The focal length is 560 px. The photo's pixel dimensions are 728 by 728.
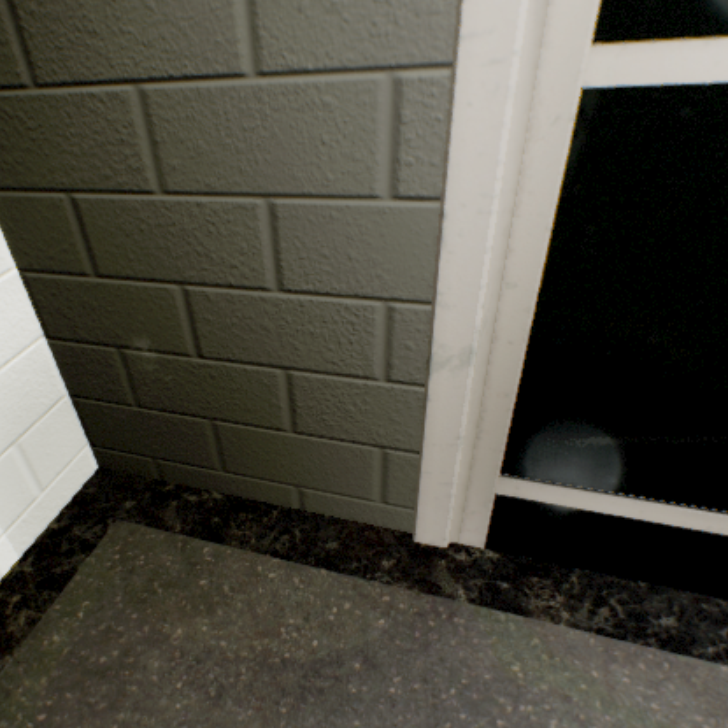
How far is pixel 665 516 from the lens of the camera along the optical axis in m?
1.31

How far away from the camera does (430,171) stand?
0.87m

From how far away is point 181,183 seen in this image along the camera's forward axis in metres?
0.97

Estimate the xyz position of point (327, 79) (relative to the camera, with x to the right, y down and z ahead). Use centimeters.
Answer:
(-6, -39, 84)

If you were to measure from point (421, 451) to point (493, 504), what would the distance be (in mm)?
416

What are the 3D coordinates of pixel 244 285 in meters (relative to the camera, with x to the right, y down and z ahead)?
(-0.23, -0.14, 1.04)

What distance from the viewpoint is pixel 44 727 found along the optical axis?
881 mm

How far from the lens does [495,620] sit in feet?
3.63

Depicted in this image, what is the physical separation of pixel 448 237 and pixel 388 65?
9.5 inches

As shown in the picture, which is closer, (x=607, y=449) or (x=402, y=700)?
(x=402, y=700)

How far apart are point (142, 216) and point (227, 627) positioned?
2.68 feet

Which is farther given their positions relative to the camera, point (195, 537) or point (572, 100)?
point (195, 537)

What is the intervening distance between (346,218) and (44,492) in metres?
0.99

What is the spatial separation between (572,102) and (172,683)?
1.19m

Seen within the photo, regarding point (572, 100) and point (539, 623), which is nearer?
point (572, 100)

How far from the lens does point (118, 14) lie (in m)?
0.85

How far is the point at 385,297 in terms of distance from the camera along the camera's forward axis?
0.99m

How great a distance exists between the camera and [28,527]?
1.22m

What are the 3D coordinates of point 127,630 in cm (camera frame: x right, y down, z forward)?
(-49, 55, 105)

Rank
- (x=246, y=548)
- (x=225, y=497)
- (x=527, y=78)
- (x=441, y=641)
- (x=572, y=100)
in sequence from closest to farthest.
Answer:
1. (x=527, y=78)
2. (x=572, y=100)
3. (x=441, y=641)
4. (x=246, y=548)
5. (x=225, y=497)

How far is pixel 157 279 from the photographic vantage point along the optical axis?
1085 mm

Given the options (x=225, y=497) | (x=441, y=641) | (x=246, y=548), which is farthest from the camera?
(x=225, y=497)

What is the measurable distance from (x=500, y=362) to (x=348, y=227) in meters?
0.45
